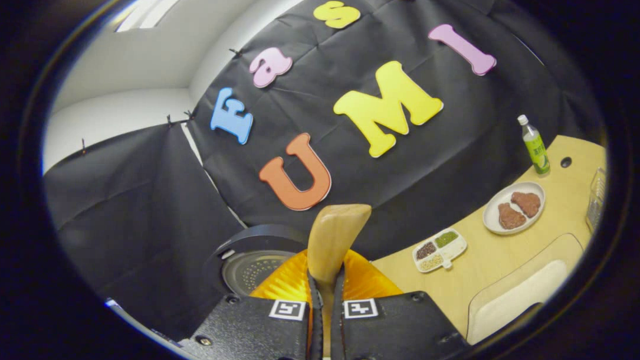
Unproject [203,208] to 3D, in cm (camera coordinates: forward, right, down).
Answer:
(81.6, -58.0, 16.8)

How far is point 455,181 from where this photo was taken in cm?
57.7

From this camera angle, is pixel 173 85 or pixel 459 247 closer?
pixel 459 247

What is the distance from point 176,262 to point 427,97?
1.287m

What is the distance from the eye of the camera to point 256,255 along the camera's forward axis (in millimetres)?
201

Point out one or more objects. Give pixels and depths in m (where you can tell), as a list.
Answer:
- lid (250, 266): 0.211 m
- divided dish (439, 249): 0.469 m
- green bottle (535, 148)
- spoon (333, 239): 0.098 m

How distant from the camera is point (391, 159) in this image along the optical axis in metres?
0.660

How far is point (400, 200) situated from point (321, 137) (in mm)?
415

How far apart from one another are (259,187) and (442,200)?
794 millimetres

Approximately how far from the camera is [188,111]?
996 mm

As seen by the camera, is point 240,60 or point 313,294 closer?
point 313,294

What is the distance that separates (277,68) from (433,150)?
79.0 centimetres

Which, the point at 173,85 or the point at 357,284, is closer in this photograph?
the point at 357,284

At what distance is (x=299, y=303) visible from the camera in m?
0.066

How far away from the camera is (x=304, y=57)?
0.687 meters

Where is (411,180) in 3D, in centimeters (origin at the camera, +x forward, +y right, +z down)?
(64.0, 33.4, 0.4)

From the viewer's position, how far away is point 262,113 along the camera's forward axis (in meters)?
0.815

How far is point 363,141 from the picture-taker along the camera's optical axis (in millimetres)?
689
